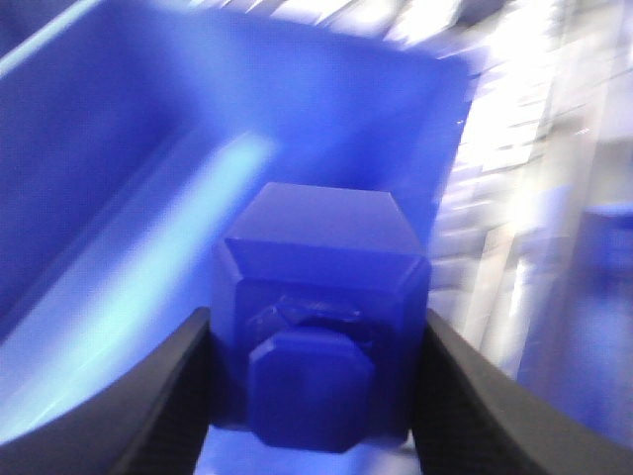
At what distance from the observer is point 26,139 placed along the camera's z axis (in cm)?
37.5

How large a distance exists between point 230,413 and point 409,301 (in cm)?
4.6

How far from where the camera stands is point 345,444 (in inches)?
3.97

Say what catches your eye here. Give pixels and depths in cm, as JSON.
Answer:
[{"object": "deep-blue bin", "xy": [120, 219], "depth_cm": 46.7}]

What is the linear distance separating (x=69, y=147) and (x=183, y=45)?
143 millimetres

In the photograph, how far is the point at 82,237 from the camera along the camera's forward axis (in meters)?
0.449

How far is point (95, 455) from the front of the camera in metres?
0.063

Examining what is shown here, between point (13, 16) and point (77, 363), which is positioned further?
point (13, 16)

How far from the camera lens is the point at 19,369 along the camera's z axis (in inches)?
14.59

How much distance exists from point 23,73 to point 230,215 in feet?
0.654

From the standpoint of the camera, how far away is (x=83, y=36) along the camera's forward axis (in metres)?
0.395

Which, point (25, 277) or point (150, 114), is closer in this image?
point (25, 277)

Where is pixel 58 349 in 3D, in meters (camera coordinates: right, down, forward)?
(-0.199, 0.097, 0.380)

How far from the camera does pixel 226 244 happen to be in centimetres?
10.7

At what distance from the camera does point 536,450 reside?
6.5cm

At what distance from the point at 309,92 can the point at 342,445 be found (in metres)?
0.380

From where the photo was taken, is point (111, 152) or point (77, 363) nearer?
point (77, 363)

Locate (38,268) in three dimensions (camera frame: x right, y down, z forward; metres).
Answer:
(-0.237, 0.038, 0.418)
